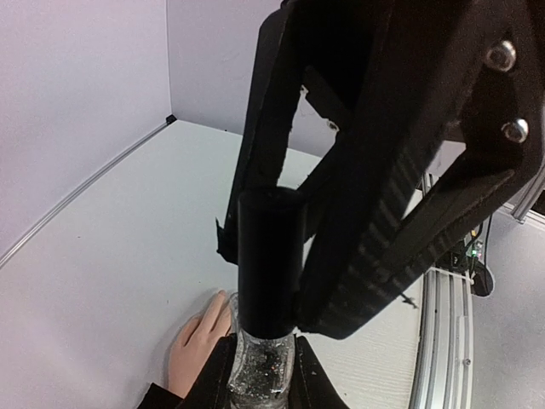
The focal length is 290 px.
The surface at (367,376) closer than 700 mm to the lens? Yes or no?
Yes.
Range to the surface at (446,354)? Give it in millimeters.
330
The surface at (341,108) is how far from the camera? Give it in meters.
0.092
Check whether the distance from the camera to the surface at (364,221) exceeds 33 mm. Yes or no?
Yes.
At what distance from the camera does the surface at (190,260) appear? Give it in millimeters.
454
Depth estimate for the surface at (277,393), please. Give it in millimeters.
62
